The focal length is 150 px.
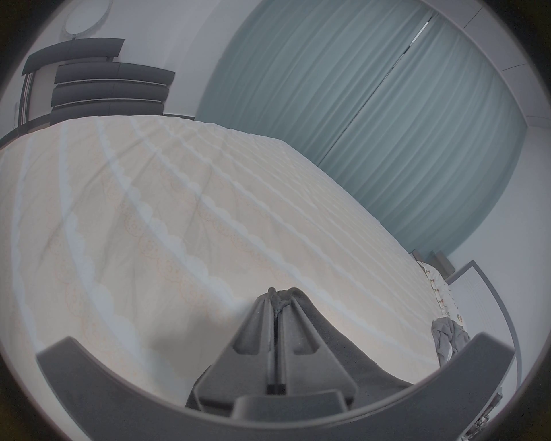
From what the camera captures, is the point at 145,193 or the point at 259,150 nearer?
the point at 145,193

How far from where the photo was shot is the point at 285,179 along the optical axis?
1.313 ft

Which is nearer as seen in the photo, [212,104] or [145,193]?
[145,193]

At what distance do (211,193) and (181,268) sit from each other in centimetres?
11.6

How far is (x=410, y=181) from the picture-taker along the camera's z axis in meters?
0.968

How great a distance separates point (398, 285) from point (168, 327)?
52.6 centimetres

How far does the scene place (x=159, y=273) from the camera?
95mm

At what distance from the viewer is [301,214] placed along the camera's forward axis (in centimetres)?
29.8

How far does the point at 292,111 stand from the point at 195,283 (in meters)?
1.476

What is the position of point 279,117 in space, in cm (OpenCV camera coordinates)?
(4.6, -95.4, 121.2)

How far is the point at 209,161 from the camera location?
10.01 inches

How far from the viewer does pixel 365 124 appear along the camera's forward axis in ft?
3.153

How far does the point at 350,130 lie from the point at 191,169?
1295mm

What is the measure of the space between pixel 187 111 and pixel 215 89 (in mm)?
430

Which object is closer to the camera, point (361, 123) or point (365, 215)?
point (365, 215)

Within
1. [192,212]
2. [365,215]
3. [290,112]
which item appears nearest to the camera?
[192,212]

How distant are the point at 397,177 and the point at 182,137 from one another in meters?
1.450

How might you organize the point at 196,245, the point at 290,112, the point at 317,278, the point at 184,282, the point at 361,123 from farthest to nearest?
the point at 290,112 > the point at 361,123 > the point at 317,278 > the point at 196,245 > the point at 184,282

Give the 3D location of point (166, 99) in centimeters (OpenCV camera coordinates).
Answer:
(-115.3, -128.8, 108.3)

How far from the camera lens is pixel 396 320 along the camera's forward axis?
21.2 cm

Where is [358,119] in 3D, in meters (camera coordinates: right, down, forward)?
(0.677, -0.820, 0.967)

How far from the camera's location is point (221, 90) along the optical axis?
128.5 cm

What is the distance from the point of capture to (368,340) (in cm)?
14.9
